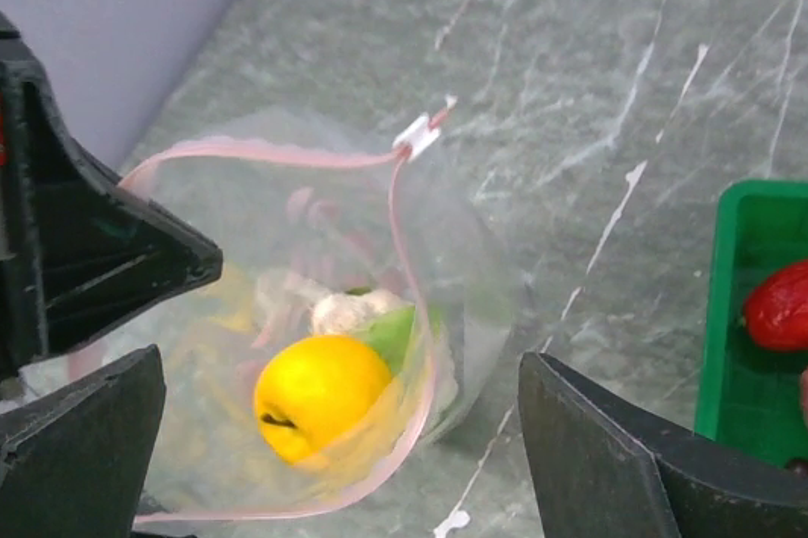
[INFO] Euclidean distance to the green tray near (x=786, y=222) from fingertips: 15 inches
